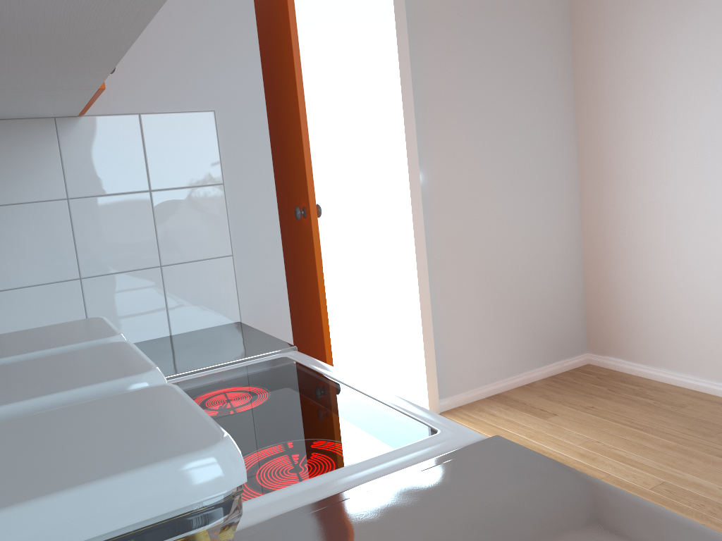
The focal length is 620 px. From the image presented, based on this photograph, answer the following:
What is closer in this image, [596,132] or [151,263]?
[151,263]

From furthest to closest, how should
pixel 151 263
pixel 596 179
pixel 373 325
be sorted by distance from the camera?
pixel 373 325 > pixel 596 179 > pixel 151 263

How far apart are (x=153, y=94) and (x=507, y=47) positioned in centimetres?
227

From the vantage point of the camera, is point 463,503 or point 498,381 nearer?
point 463,503

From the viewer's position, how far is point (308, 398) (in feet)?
3.30

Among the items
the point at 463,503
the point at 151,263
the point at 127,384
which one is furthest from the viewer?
the point at 151,263

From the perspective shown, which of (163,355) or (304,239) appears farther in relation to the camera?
(304,239)

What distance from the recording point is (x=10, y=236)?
4.55ft

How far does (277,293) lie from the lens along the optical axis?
5.60 feet

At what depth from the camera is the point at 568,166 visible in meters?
3.50

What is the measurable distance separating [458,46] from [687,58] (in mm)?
1050

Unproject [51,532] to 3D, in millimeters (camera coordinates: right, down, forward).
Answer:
(-80, 74, 172)

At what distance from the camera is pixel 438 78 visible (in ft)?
9.95

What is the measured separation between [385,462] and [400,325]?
29.4 ft

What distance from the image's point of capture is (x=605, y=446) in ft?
8.52

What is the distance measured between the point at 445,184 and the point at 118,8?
254cm

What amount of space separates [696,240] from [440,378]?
1397 mm

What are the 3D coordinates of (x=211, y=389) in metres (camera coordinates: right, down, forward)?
(-0.23, 0.22, 1.11)

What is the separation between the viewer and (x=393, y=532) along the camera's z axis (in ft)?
1.98

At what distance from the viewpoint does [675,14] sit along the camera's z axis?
2920 mm

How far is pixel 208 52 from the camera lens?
1574 millimetres

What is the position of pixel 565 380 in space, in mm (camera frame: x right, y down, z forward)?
(1227, 640, 3428)

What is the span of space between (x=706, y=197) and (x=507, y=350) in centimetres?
121
